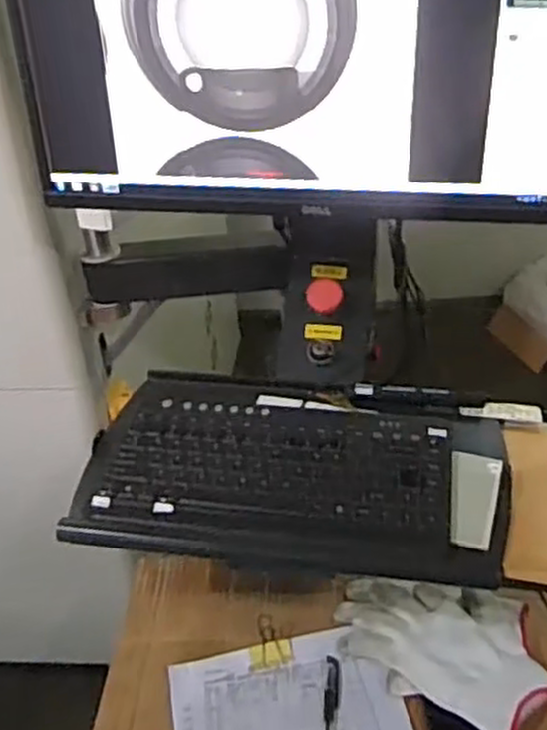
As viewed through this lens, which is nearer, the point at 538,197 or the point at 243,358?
the point at 538,197

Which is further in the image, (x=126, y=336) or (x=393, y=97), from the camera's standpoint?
(x=126, y=336)

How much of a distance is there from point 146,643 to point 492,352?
1596mm

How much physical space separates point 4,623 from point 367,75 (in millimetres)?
1185

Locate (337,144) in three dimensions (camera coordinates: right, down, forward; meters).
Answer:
(0.059, -0.205, 0.706)

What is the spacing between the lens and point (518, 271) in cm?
223.6

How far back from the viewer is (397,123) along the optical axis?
689mm

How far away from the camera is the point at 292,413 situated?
76.4cm

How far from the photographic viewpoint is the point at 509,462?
2.344ft

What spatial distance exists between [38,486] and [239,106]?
94.0 centimetres

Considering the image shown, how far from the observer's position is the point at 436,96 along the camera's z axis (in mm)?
671

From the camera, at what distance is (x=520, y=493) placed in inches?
27.62

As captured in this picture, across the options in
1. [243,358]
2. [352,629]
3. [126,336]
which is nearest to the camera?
[352,629]

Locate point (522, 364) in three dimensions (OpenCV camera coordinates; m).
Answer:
(0.699, -0.002, 2.127)

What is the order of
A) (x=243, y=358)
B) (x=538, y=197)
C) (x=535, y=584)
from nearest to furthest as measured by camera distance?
(x=535, y=584) < (x=538, y=197) < (x=243, y=358)

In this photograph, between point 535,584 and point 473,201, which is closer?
point 535,584

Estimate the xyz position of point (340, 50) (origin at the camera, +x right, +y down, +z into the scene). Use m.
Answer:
(0.058, -0.274, 0.662)

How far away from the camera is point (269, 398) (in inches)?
31.21

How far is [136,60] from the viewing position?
0.69 meters

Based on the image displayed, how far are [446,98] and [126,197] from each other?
1.082ft

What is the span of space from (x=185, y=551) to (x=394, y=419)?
0.755 feet

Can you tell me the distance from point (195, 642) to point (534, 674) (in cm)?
33.6

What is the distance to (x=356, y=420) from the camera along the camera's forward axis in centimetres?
74.4
